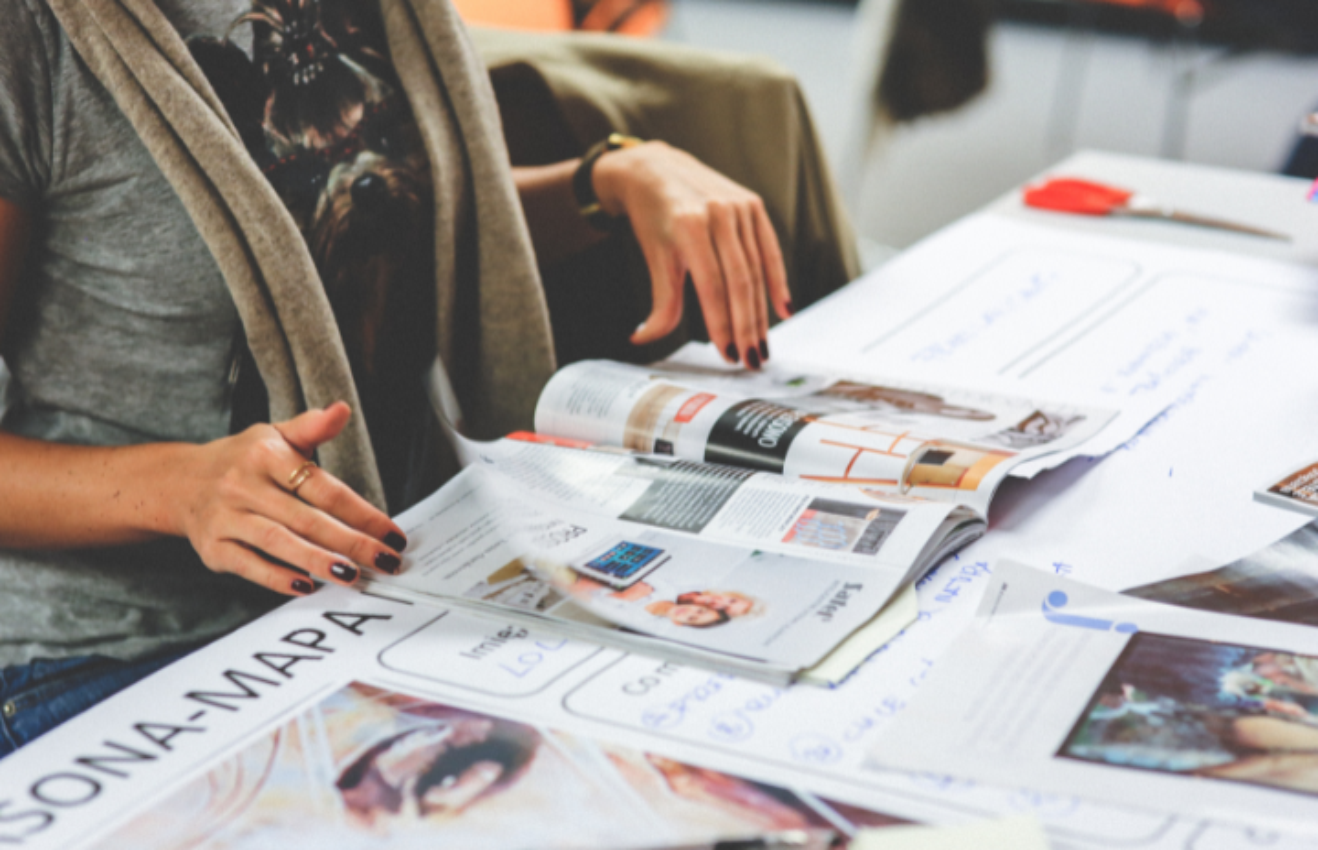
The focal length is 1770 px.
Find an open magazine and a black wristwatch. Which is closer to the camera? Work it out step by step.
Open magazine: at (723, 506), depth: about 87.4 cm
Black wristwatch: at (588, 184), depth: about 120.9 cm
Comparison: 87.4 < 120.9
Closer to the camera: open magazine
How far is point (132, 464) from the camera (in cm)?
95.1
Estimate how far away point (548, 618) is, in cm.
81.7
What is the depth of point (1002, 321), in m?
1.115
